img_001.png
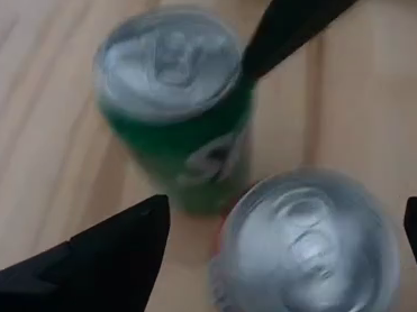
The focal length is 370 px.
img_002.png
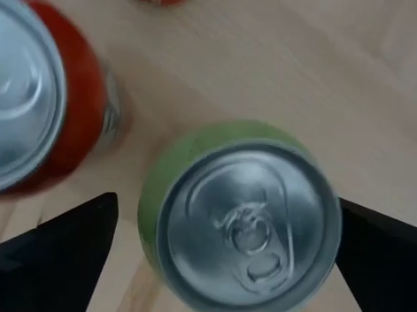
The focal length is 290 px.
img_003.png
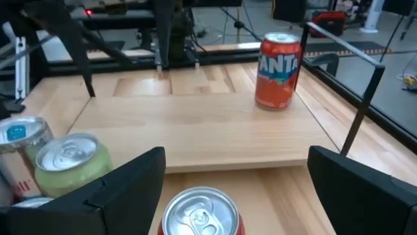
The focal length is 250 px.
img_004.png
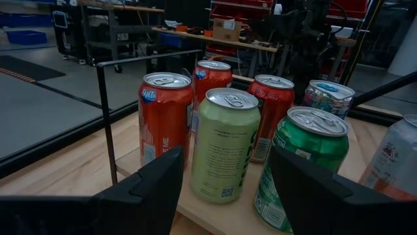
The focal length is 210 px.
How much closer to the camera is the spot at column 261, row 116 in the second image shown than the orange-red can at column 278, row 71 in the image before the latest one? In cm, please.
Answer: 18.0 centimeters
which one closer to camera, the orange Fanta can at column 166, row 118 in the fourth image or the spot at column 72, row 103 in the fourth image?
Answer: the orange Fanta can at column 166, row 118 in the fourth image
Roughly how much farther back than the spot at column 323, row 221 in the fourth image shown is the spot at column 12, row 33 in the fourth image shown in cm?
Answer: around 352.7 centimeters
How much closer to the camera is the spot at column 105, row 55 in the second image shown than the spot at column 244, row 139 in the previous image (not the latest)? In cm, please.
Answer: 18.4 centimeters
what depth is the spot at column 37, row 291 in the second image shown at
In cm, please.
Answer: around 5.9 centimeters
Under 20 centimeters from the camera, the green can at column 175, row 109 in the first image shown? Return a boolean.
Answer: true
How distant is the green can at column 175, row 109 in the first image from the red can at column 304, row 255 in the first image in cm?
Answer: around 6.8 centimeters
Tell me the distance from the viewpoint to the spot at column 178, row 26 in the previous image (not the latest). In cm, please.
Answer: around 64.6 centimeters
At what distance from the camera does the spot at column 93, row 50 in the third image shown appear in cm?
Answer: around 76.7 centimeters
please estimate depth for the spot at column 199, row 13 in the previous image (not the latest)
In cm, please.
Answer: around 370.0 centimeters
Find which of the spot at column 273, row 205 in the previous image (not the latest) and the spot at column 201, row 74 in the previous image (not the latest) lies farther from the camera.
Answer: the spot at column 201, row 74 in the previous image (not the latest)
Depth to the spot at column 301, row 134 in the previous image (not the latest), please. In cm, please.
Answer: around 37.8 centimeters
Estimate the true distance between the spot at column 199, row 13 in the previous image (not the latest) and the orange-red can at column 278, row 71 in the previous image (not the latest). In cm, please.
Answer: around 364.9 centimeters
